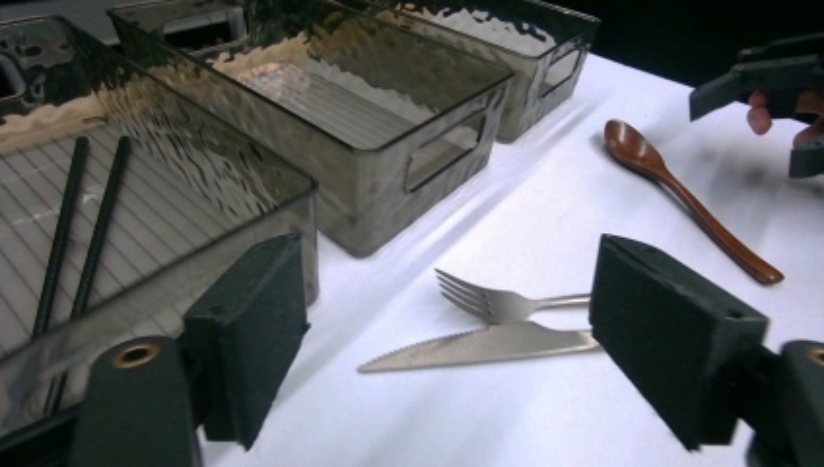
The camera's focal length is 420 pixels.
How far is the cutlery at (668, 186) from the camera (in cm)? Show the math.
True size ≈ 16.8 cm
Opposite edges: (606, 124), (764, 282)
Size in the image = √((764 - 606)² + (282 - 124)²) = 223 px
Distance = focal length · true size / size in the image = 420 · 16.8 / 223 = 31.6 cm
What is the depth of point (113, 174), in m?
0.277
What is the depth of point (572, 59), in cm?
38.2
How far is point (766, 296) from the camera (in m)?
0.269
